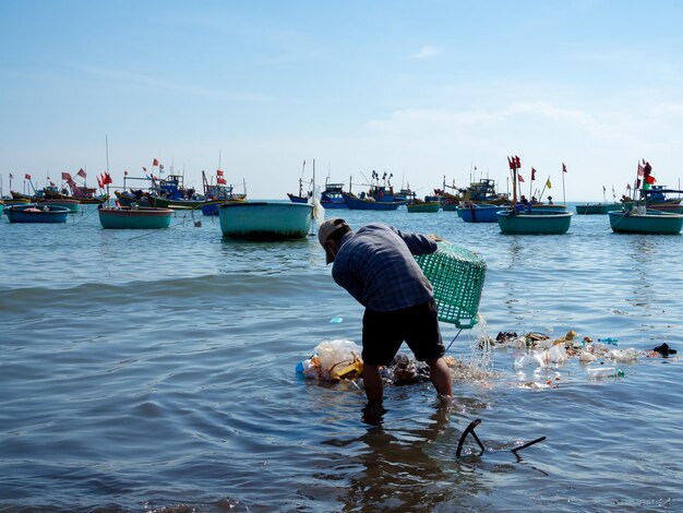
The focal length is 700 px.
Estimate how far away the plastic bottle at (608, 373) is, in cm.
605.9
